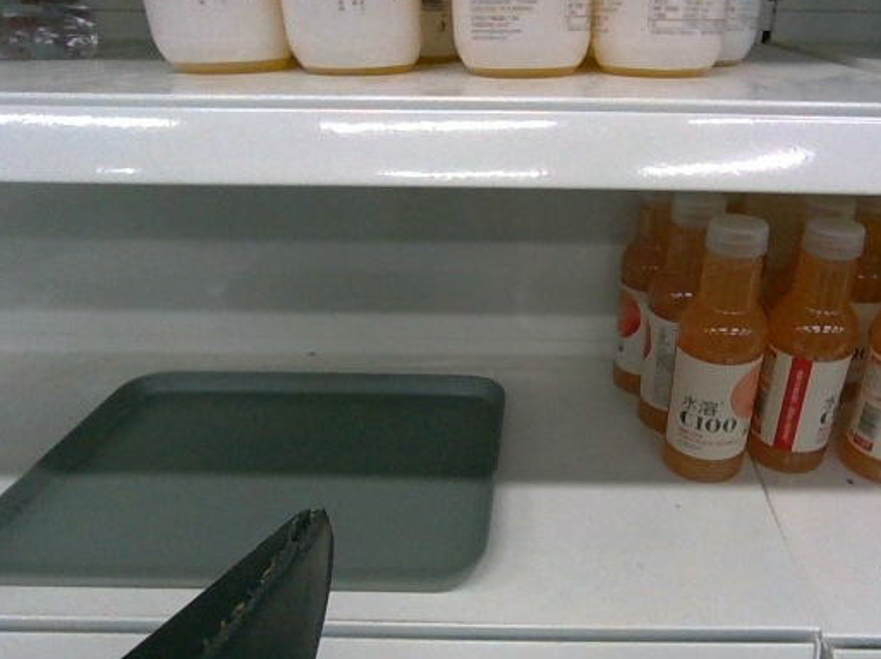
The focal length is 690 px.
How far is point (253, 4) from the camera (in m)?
0.318
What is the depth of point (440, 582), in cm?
42.3
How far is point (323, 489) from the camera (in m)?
0.506
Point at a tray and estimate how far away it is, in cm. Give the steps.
Pixel: (109, 488)
Endpoints: (25, 476), (492, 484)
Size in the image = √((492 - 25)² + (484 - 476)²) = 467 px
Actual size ≈ 34.5 cm
Distance = focal length × actual size / size in the image = 690 × 34.5 / 467 = 51.0 cm
